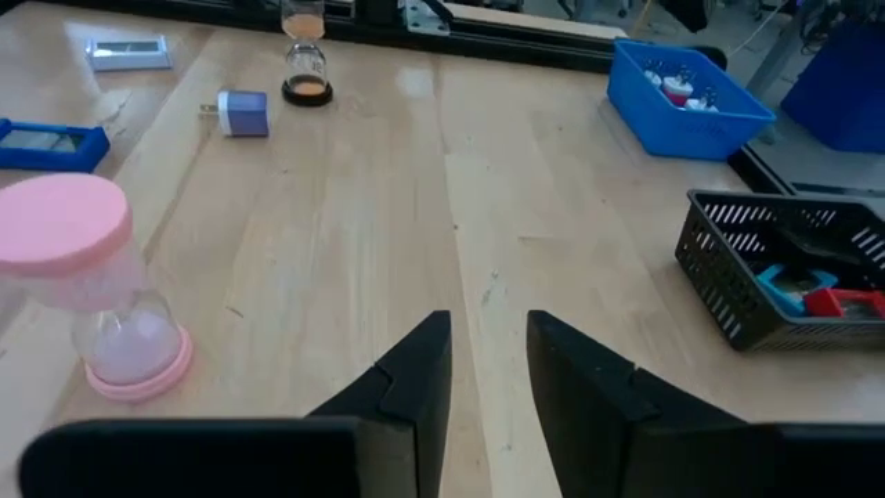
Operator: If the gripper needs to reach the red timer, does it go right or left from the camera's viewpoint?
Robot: right
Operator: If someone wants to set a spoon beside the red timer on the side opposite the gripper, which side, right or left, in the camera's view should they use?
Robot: right
